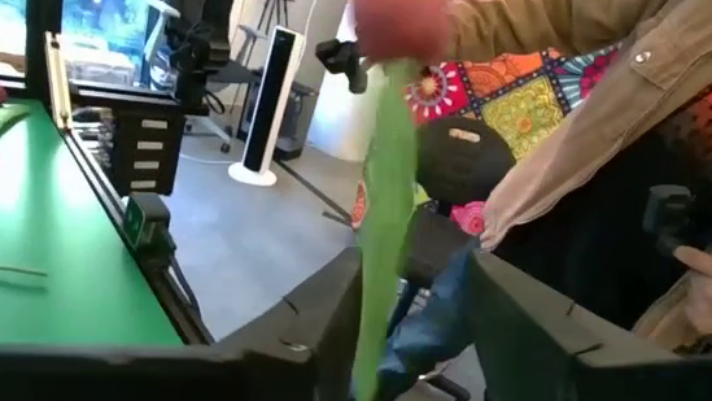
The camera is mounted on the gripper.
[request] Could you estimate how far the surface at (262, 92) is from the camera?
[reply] ~8.1 ft
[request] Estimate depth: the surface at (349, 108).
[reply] ~10.7 ft
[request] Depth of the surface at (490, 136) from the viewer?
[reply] ~4.9 ft
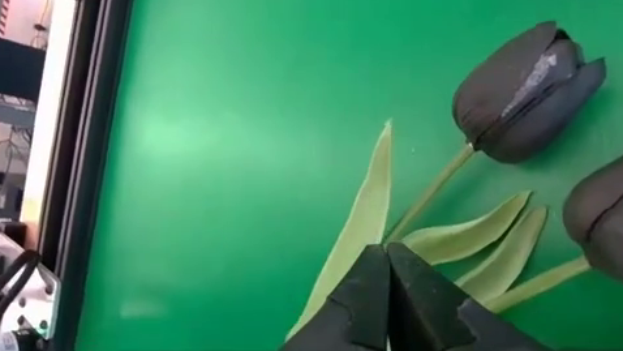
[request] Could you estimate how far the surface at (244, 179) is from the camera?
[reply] ~0.9 ft
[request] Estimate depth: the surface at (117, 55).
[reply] ~1.3 ft
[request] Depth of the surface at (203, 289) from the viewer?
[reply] ~0.9 ft
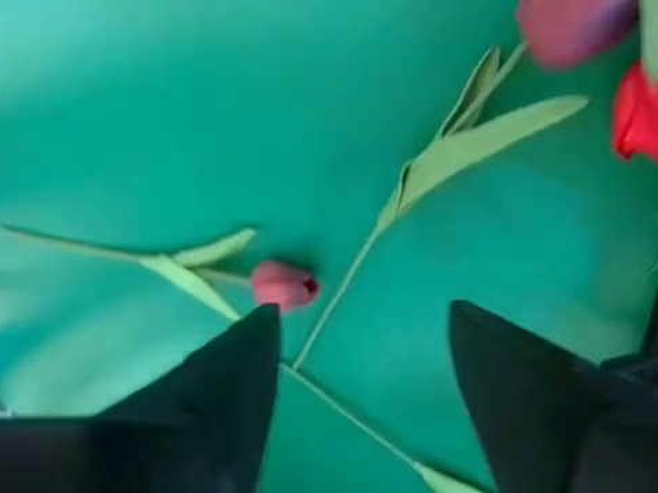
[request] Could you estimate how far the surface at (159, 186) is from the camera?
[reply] ~1.1 ft
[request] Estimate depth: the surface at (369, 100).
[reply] ~0.8 ft
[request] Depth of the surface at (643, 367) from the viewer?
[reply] ~0.8 ft
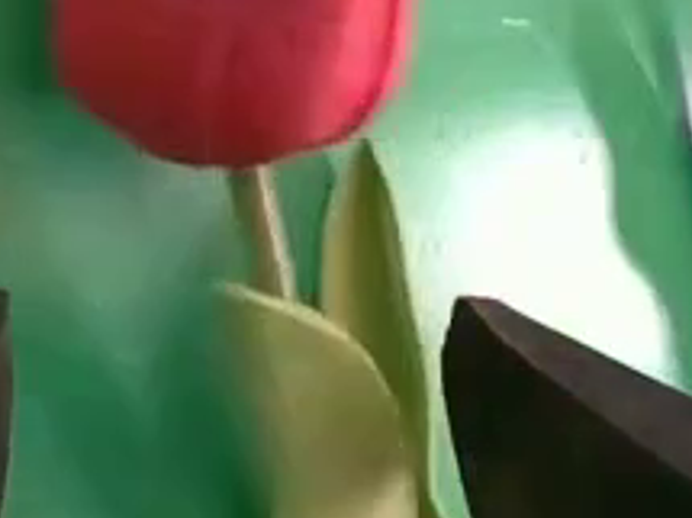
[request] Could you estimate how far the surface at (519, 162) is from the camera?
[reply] ~0.6 ft
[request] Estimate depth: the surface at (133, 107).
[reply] ~0.3 ft
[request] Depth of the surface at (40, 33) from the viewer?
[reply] ~0.4 ft
